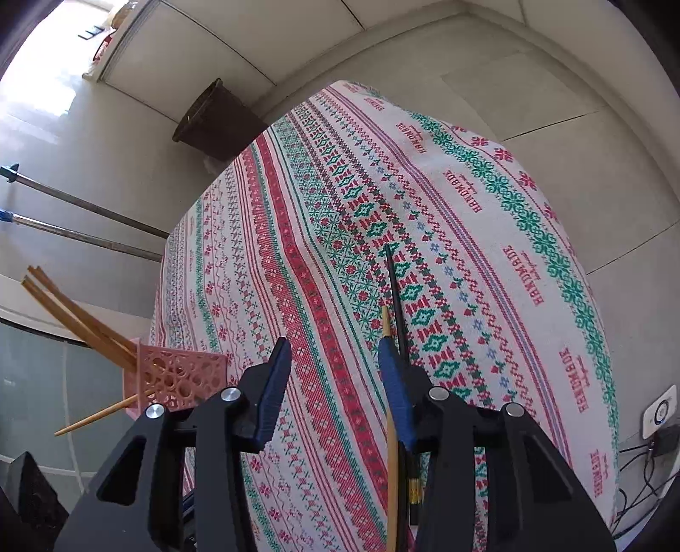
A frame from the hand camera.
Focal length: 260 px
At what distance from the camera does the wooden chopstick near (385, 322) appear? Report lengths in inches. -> Approximately 6.6 in.
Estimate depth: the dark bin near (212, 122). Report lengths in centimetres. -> Maybe 63.1 cm.
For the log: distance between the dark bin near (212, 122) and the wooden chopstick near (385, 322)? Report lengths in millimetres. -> roughly 803 mm
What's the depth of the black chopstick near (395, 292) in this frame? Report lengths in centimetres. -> 16.7 cm or so.
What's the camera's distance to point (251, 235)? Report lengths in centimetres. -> Point (251, 235) sits about 26.1 cm away.
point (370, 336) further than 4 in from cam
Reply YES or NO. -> YES
